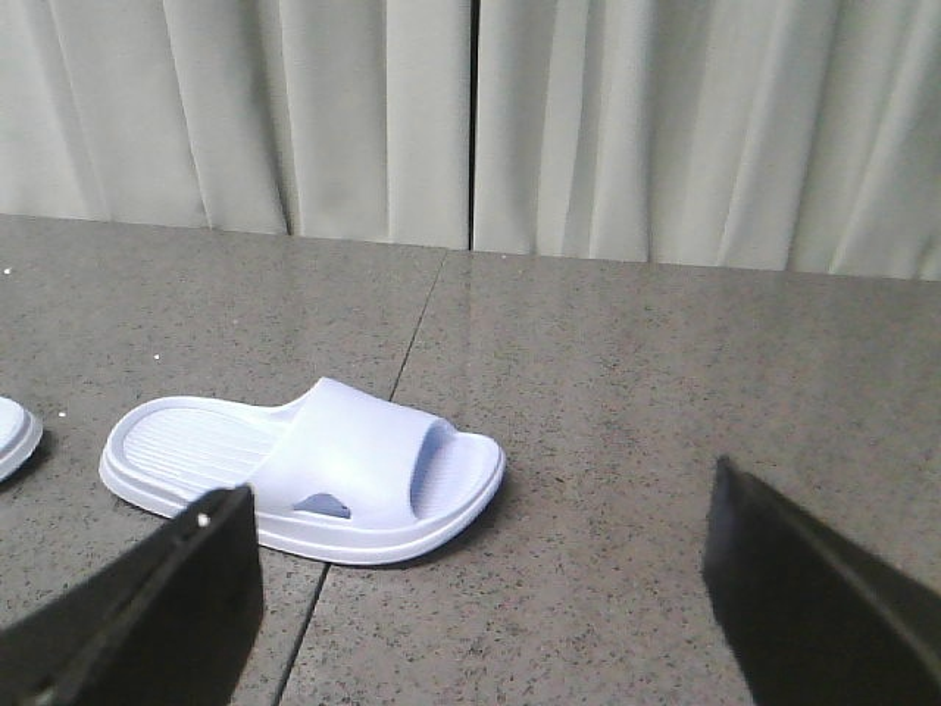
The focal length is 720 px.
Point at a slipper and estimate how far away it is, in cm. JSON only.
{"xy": [360, 478], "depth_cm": 39.9}
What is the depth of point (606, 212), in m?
0.748
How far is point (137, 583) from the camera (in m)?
0.084
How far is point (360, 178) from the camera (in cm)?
76.5
